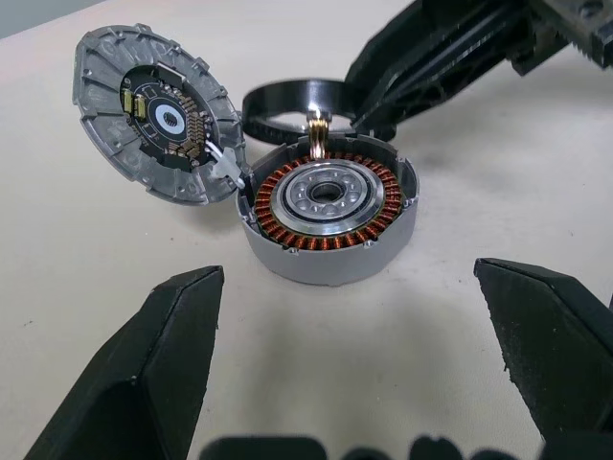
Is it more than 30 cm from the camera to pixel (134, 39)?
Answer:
Nope.
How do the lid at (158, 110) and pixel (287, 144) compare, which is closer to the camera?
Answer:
The lid at (158, 110).
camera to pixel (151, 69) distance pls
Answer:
15.6 cm.
